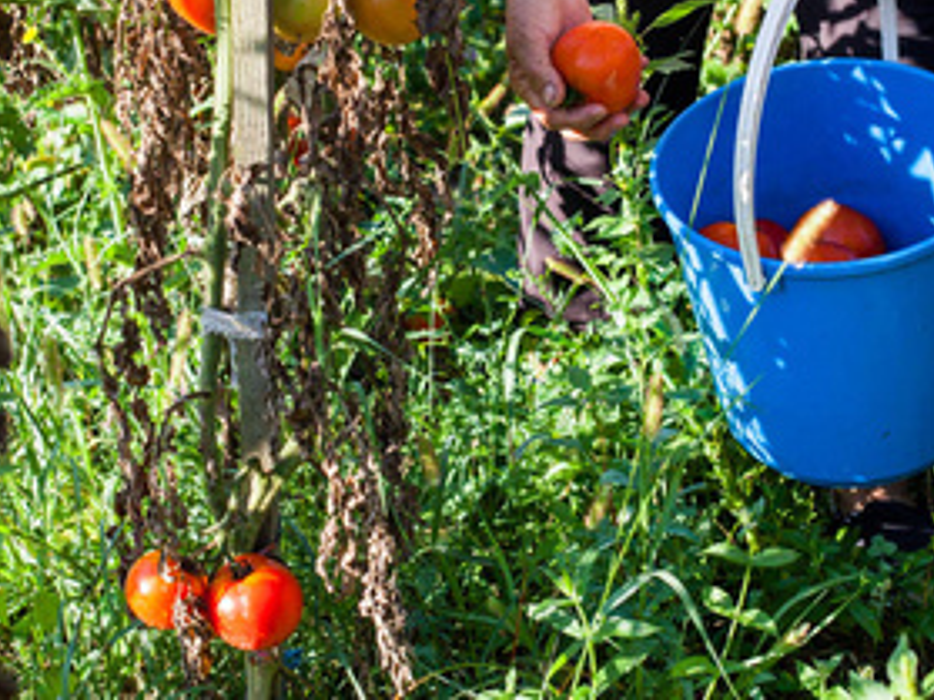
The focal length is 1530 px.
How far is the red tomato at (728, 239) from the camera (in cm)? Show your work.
Endpoints: (699, 228), (782, 249)
Actual size ≈ 10.3 cm
Apparent size = √((782 − 699)² + (249 − 228)²) = 86 px
Depth = focal length × actual size / apparent size = 1530 × 10.3 / 86 = 183.2 cm
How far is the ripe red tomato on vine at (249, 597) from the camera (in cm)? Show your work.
Endpoints: (255, 552), (255, 652)
Actual size ≈ 9.4 cm
Apparent size = 652 − 552 = 100 px
Depth = focal length × actual size / apparent size = 1530 × 9.4 / 100 = 143.8 cm
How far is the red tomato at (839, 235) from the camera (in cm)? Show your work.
Endpoints: (782, 246), (884, 241)
Actual size ≈ 12.2 cm
Apparent size = √((884 − 782)² + (246 − 241)²) = 102 px
Depth = focal length × actual size / apparent size = 1530 × 12.2 / 102 = 183.0 cm
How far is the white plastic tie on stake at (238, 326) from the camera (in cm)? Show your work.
Endpoints: (201, 323), (267, 327)
Actual size ≈ 6.0 cm
Apparent size = √((267 − 201)² + (327 − 323)²) = 66 px
Depth = focal length × actual size / apparent size = 1530 × 6.0 / 66 = 139.1 cm
